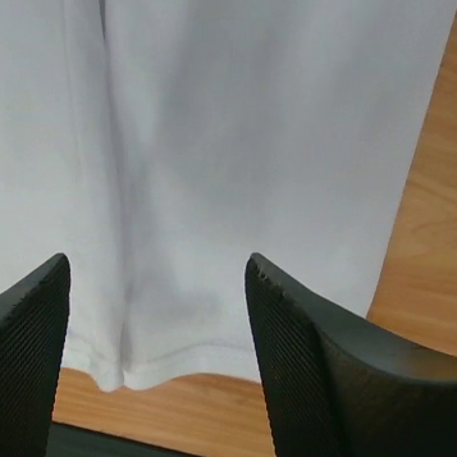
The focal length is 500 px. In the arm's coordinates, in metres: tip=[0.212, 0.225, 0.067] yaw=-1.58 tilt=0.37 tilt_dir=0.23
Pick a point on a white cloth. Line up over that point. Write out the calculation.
White cloth: at (158, 88)
Where the gripper would land: (171, 189)
Error right in the picture ≈ -0.005 m
Error up in the picture ≈ 0.040 m
Picture right, in the arm's axes = (cos(yaw), sin(yaw)) = (cos(-1.58), sin(-1.58)) = (-0.009, -1.000)
Picture up, in the arm's axes = (-sin(yaw), cos(yaw)) = (1.000, -0.009)
Move = error right · picture right + error up · picture up = -0.005 · (-0.009, -1.000) + 0.040 · (1.000, -0.009) = (0.040, 0.005) m
Goal = tip + move = (0.212, 0.225) + (0.040, 0.005) = (0.252, 0.230) m
Distance to move = √(0.040² + 0.005²) = 0.040 m
Already lined up (within 0.02 m)? 0.040 ≥ 0.02, so no
